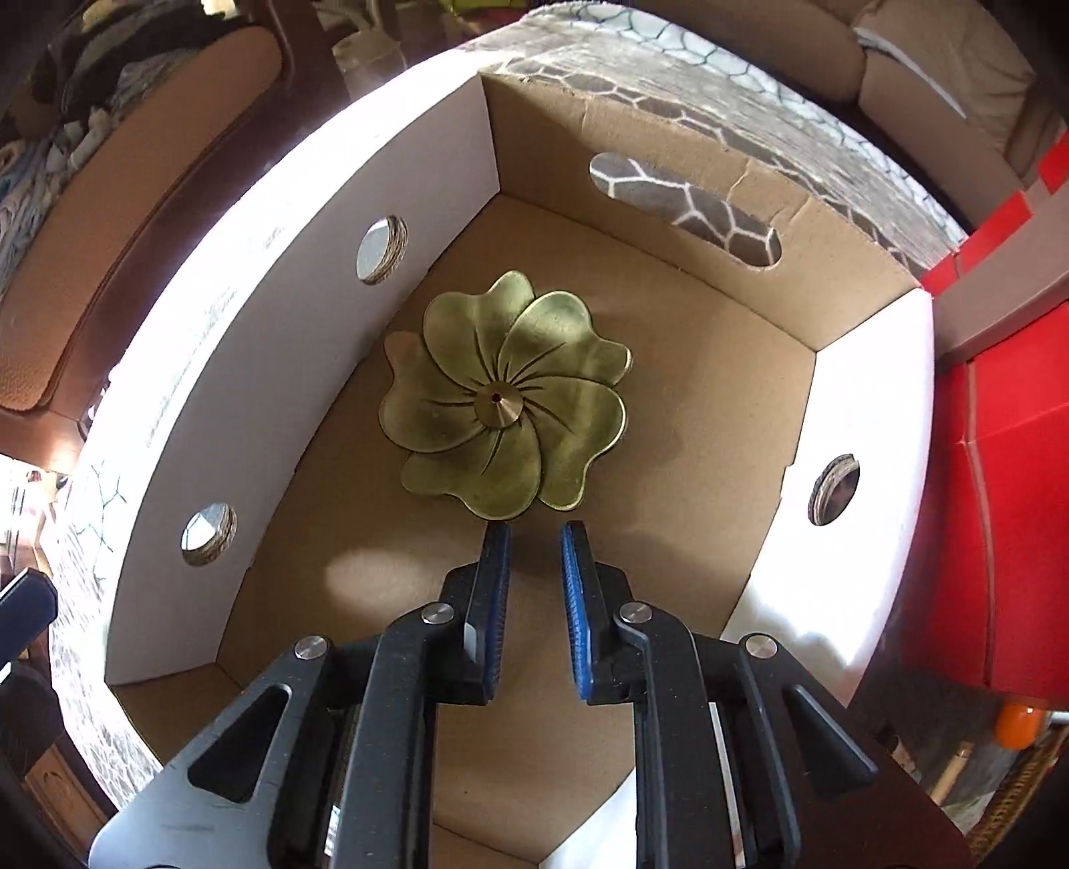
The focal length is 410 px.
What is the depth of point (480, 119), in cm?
12.0
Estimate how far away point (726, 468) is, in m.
0.13
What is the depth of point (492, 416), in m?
0.14
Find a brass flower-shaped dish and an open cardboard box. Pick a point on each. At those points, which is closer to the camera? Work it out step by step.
Brass flower-shaped dish: pixel (504, 401), depth ≈ 13.6 cm
Open cardboard box: pixel (321, 281), depth ≈ 10.4 cm
Comparison: 10.4 < 13.6
Closer to the camera: open cardboard box
